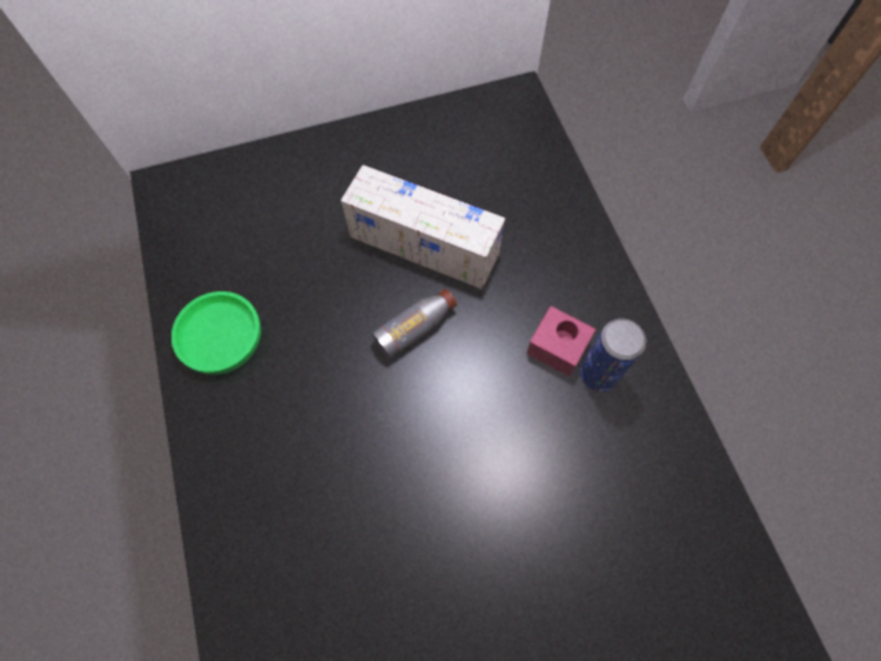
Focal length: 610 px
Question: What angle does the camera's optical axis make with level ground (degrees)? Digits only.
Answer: 67

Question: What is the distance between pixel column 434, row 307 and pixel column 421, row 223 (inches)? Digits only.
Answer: 4.6

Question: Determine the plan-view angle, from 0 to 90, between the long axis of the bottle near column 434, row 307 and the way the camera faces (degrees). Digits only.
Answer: 53

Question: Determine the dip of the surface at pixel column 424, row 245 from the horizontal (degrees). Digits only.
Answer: 90

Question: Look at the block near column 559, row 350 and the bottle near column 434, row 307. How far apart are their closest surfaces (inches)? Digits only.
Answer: 4.6

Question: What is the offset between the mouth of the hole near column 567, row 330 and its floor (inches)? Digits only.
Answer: 1.5

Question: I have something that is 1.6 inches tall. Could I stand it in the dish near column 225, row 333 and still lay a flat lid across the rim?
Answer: no

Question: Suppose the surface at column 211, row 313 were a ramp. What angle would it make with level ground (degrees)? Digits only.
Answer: 2

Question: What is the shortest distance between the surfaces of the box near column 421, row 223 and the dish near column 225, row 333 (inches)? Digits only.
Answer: 7.2

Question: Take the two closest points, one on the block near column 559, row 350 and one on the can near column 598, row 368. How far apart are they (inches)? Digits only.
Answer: 0.3

